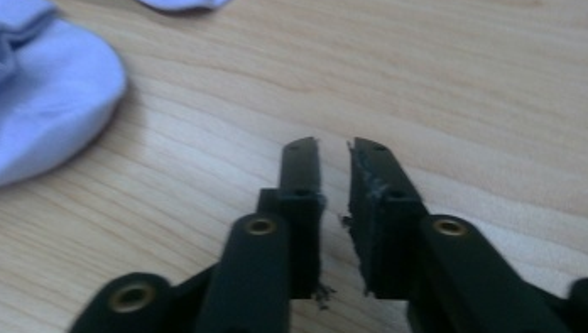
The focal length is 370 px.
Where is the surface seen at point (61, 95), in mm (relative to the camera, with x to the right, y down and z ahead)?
(-90, -28, 141)

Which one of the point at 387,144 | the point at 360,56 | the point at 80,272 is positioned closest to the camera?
the point at 80,272

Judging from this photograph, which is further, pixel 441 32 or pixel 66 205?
pixel 441 32

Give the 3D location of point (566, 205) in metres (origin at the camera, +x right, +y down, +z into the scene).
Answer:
(0.095, 0.014, 0.127)

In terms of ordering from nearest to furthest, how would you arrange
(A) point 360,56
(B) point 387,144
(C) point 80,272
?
(C) point 80,272, (B) point 387,144, (A) point 360,56

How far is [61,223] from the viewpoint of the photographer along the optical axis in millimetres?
123

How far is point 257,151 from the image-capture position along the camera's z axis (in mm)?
137

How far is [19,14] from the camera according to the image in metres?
0.159

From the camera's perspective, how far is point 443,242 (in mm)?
65

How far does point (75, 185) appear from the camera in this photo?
0.427ft

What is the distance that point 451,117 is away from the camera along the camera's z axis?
0.144 meters

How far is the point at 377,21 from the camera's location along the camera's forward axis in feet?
0.558

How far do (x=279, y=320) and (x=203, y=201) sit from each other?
0.270 ft

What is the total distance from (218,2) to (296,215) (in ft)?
0.442

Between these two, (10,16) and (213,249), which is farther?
(10,16)

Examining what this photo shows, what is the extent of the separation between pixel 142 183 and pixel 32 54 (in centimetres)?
7.9

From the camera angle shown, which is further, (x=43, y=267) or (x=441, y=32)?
(x=441, y=32)

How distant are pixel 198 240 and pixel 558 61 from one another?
0.168m

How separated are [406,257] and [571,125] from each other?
11.6cm

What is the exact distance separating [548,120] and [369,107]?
0.071m

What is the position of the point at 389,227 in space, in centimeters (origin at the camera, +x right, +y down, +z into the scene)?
(1.9, 1.2, 7.2)

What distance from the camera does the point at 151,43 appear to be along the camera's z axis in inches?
6.40

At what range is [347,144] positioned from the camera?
138 mm
